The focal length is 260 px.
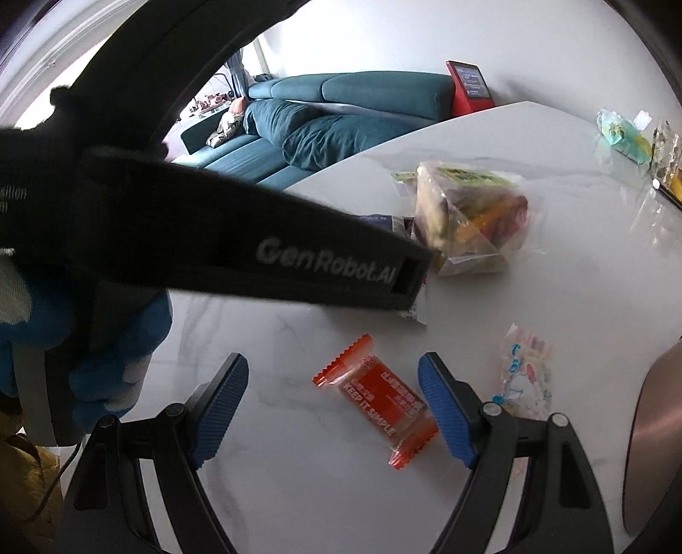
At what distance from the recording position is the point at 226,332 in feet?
0.539

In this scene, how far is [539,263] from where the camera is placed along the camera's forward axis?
144 millimetres

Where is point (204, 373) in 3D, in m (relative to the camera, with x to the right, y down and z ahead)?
(-0.083, 0.057, 0.147)

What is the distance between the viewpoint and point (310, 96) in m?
1.159

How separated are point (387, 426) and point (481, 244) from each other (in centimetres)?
9.5

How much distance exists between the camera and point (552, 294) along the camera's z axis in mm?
128

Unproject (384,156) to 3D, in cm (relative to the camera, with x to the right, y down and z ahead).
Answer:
(5.8, -14.7, 27.1)

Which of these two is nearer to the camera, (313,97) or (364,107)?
(364,107)

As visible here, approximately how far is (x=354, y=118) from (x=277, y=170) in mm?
502

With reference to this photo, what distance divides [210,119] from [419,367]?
2.853 metres

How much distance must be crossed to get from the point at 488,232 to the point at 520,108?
548 millimetres

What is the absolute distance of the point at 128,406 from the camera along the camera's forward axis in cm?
7.4

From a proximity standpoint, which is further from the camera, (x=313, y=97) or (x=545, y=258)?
(x=313, y=97)

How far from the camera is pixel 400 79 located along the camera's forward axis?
698 millimetres

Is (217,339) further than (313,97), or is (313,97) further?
(313,97)

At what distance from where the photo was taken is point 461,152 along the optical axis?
252 millimetres

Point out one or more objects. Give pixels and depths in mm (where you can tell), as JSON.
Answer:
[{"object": "small orange wrapped bar", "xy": [380, 401], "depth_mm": 105}, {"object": "small clear candy packet", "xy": [524, 375]}]

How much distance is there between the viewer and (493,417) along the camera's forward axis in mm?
66
